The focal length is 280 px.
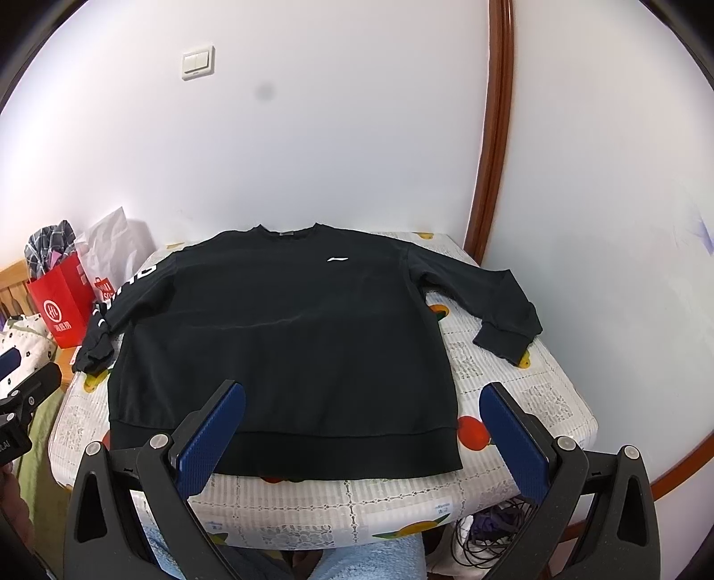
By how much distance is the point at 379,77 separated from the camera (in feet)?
1.699

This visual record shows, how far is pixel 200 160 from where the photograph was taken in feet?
1.823

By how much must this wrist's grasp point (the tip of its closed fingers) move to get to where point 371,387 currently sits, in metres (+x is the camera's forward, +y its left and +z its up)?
(0.211, -0.010, -0.072)

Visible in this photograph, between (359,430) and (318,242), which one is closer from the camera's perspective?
(359,430)

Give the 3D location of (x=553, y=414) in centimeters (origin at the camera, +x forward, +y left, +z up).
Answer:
(30.8, -28.0, -16.6)

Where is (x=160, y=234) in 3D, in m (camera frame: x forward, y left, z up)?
(0.636, 0.601, 0.201)

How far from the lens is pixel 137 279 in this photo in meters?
0.502

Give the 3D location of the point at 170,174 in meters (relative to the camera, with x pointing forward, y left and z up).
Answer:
(0.551, 0.523, 0.347)

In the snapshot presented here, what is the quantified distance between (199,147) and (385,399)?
72.2cm

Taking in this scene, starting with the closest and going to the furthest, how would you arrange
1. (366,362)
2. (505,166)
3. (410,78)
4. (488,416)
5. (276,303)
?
(488,416) < (366,362) < (276,303) < (410,78) < (505,166)

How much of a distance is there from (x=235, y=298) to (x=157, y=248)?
0.473m

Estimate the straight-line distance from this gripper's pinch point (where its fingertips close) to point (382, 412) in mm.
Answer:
209

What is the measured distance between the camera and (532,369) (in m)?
0.382

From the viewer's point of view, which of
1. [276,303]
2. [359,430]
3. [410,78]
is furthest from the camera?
[410,78]

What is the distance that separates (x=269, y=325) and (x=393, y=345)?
0.195 m

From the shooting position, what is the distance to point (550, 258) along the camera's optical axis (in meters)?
0.528

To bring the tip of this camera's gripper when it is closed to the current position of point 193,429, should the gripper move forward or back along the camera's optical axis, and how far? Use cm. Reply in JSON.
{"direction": "back", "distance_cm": 5.9}

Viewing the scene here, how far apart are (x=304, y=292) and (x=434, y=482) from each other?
377 millimetres

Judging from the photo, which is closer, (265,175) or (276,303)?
(276,303)

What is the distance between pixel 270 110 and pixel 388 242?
1.502 feet

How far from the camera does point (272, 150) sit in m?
0.588

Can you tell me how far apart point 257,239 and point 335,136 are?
0.328 m

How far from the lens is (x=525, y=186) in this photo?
1.876 ft

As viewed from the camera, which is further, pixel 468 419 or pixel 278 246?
pixel 278 246

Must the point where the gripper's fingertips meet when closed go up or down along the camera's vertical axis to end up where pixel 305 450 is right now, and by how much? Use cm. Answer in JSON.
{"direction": "down", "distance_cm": 12.7}

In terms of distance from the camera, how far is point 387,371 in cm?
36.1

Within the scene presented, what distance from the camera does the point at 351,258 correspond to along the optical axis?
60.8 cm
